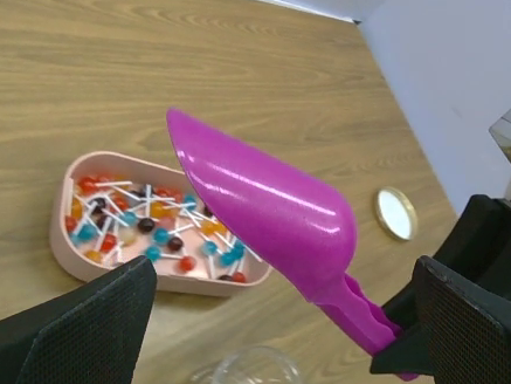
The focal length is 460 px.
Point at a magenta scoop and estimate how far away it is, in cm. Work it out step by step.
Location: (290, 217)
Opposite edges: (256, 253), (320, 181)
Span in the image = √((320 - 256)² + (253 - 181)²) = 96 px
True span ≈ 4.6 cm
Depth = focal length × true span / span in the image = 460 × 4.6 / 96 = 22.0 cm
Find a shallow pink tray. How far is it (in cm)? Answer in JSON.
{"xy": [98, 162], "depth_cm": 37.4}
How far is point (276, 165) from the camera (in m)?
0.210
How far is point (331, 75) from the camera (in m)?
0.749
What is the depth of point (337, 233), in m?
0.212
